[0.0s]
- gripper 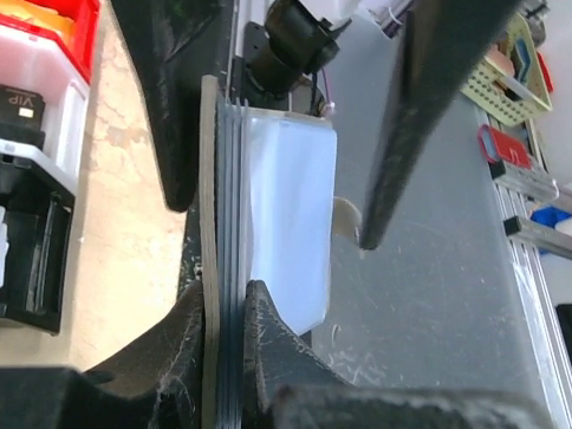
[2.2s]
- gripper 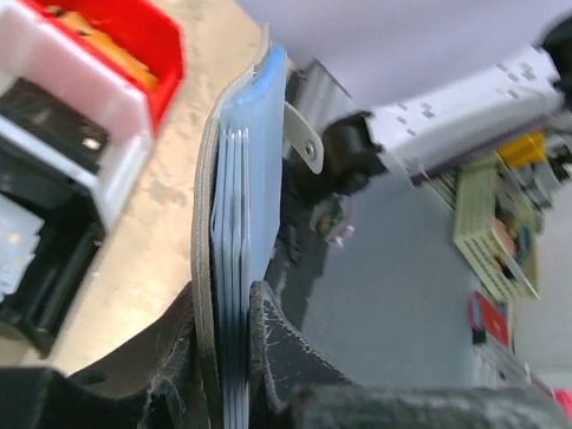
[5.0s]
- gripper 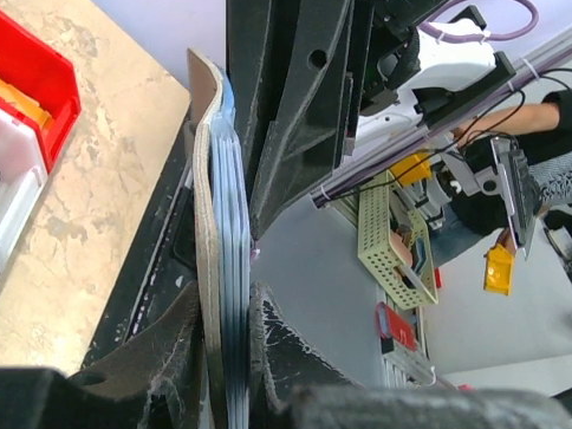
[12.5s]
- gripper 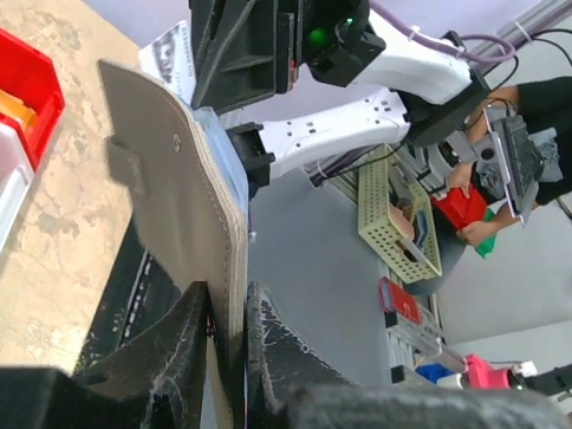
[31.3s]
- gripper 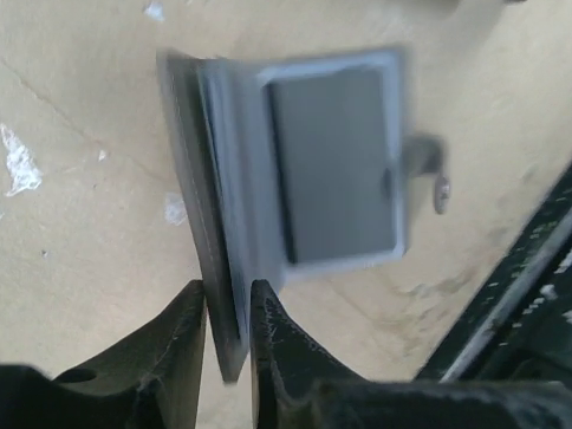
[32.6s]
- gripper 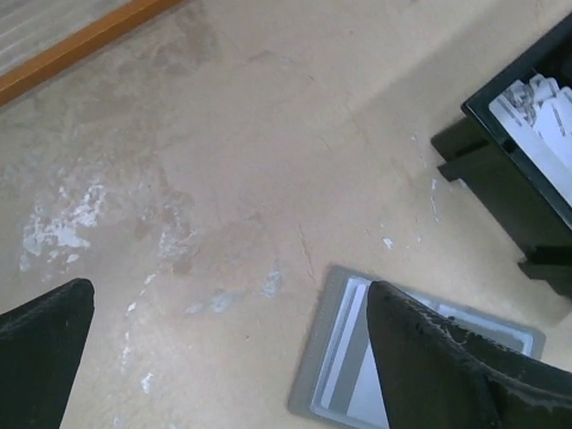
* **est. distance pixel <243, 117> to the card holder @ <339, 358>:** 18 cm
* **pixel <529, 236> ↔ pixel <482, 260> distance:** 4 cm
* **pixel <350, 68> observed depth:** 34 cm
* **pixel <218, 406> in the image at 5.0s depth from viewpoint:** 12 cm
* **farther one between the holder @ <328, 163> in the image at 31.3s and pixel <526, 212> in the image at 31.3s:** pixel <526, 212> in the image at 31.3s
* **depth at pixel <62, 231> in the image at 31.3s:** 20 cm
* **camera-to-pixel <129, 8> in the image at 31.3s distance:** 18 cm
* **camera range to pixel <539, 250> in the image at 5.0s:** 286 cm
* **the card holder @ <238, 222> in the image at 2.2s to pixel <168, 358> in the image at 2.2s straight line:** 4 cm
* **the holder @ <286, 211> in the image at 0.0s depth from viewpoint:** 19 cm
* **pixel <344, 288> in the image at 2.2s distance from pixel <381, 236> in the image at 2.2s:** 15 cm
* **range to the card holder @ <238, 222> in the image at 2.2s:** 11 cm
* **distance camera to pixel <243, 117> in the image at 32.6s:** 33 cm
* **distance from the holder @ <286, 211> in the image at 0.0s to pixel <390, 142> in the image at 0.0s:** 8 cm
